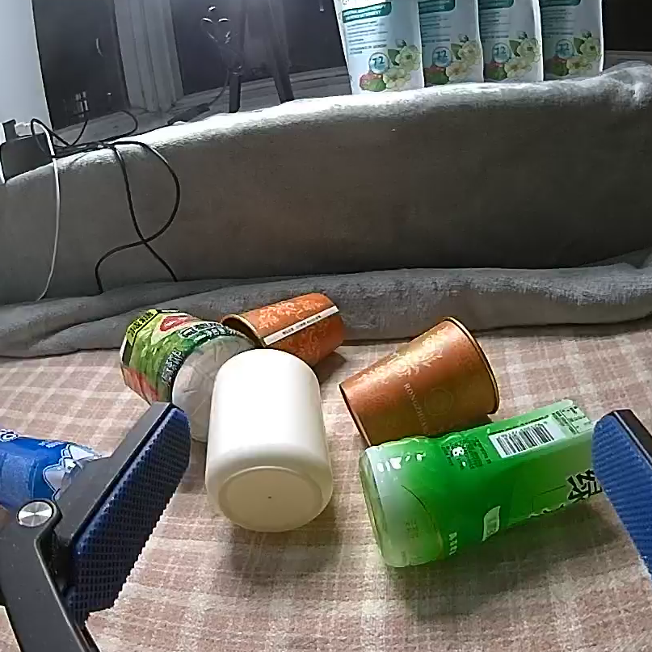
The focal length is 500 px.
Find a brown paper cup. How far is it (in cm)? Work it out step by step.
Location: (422, 383)
Edge pixels: (360, 433), (486, 358)
Size in the image = sqrt((486 - 360)^2 + (433 - 358)^2) = 147 px
Real size ≈ 8.6 cm
Depth = focal length * real size / size in the image = 500 * 8.6 / 147 = 29.3 cm
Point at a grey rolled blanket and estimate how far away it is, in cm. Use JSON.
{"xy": [506, 286], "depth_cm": 39.1}
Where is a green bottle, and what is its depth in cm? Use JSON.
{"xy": [482, 484], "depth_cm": 20.8}
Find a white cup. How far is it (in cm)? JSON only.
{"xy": [268, 452], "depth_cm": 22.9}
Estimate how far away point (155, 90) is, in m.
1.074
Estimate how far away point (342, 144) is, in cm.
40.6
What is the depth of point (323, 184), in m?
0.421
